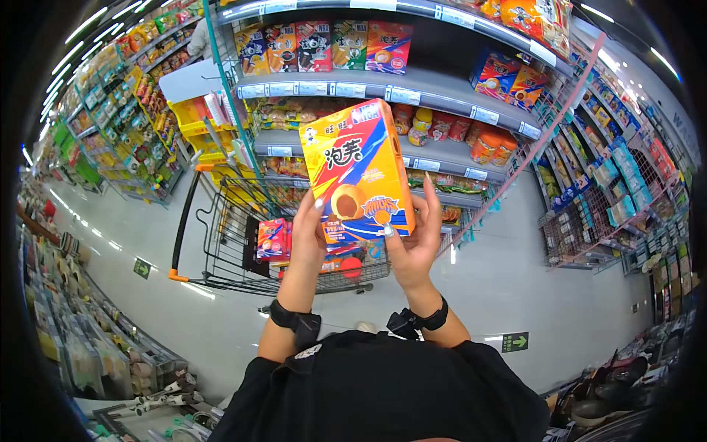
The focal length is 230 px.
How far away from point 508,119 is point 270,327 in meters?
0.78

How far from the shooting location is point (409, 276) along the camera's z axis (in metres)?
0.27

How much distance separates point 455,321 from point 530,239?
6.123 ft

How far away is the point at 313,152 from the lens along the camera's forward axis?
27.2cm

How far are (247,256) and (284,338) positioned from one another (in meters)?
0.59

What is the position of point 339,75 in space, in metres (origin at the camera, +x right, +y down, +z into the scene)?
(-0.062, -0.400, 0.534)

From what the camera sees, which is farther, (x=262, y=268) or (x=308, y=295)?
(x=262, y=268)

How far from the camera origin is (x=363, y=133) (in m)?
0.24

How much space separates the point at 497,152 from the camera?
705 mm

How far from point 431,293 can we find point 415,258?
81 mm

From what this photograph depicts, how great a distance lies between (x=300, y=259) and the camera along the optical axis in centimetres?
29.5

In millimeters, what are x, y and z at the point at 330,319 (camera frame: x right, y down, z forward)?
(-206, 644, 1375)

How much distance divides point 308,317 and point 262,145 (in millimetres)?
658

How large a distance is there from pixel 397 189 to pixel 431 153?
1.922 ft

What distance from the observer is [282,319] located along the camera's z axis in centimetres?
30.9

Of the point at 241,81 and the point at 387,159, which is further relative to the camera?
the point at 241,81

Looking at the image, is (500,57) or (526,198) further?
(526,198)

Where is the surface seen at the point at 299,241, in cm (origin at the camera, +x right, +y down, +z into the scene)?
(-8.1, 2.7, 28.7)

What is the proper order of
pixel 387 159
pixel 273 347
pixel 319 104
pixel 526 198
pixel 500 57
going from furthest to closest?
1. pixel 526 198
2. pixel 319 104
3. pixel 500 57
4. pixel 273 347
5. pixel 387 159

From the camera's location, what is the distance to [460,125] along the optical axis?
739 mm

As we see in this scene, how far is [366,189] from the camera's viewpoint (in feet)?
0.85

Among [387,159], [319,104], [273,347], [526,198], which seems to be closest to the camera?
[387,159]

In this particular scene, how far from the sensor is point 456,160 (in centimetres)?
75.4
